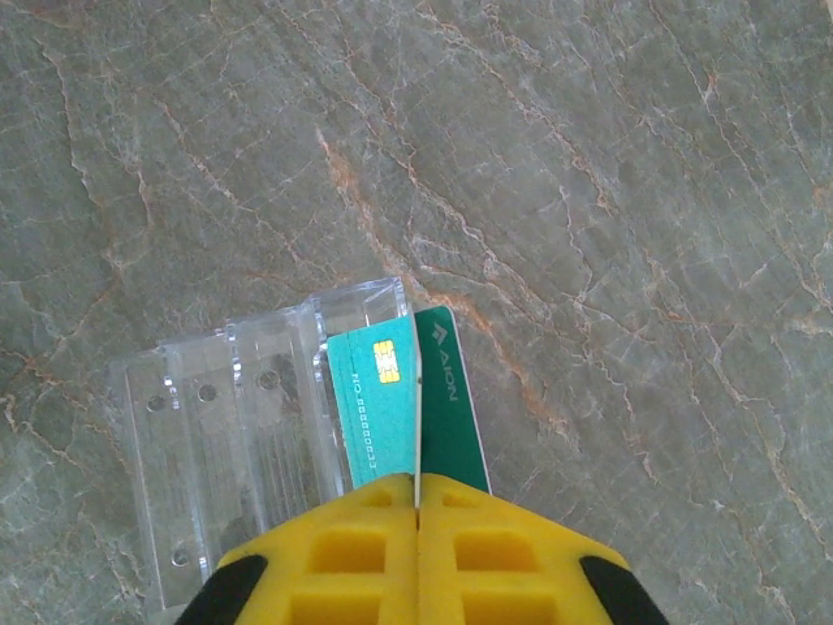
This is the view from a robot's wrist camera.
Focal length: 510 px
the teal-green card @ x=371, y=404 horizontal side vs hand:
Left
fingertip plane to the teal-green card @ x=371, y=404:
3.9 centimeters
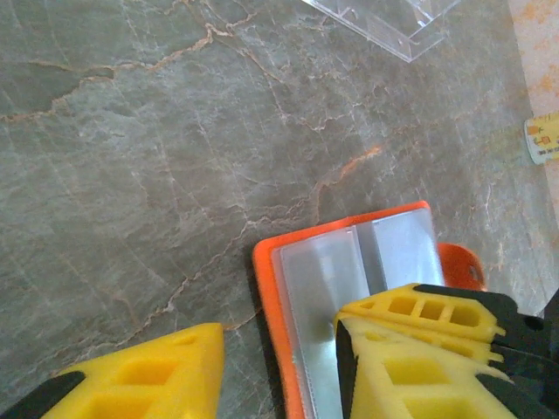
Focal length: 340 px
the orange card holder @ x=325, y=271 horizontal side vs hand:
Right
fingertip plane to the orange card holder @ x=325, y=271:
6.5 centimeters
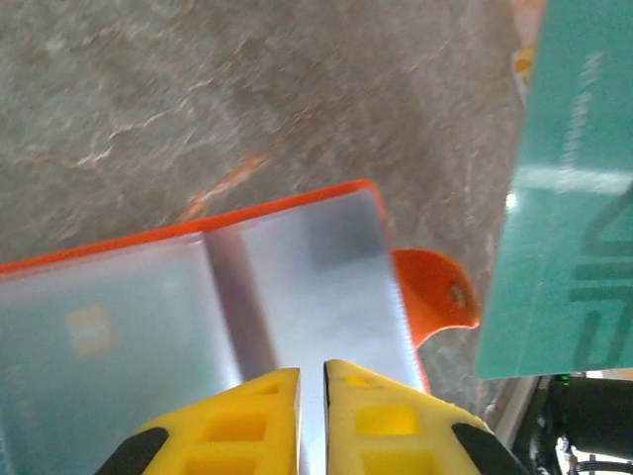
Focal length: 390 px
the teal sheet @ x=570, y=199 horizontal side vs hand:
Right
fingertip plane to the teal sheet @ x=570, y=199:
0.7 centimeters
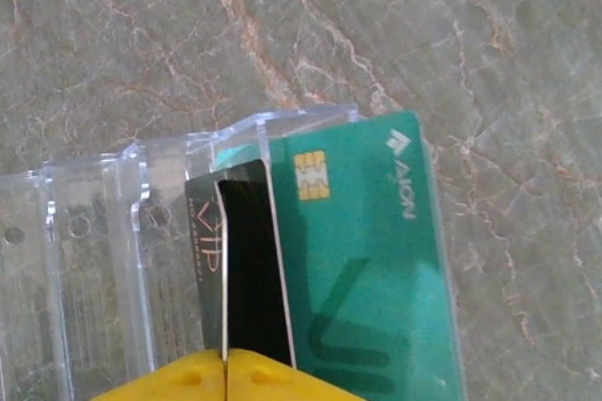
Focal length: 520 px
the gold chip @ x=312, y=176 horizontal side vs hand:
Right
fingertip plane to the gold chip @ x=312, y=176:
4.0 centimeters
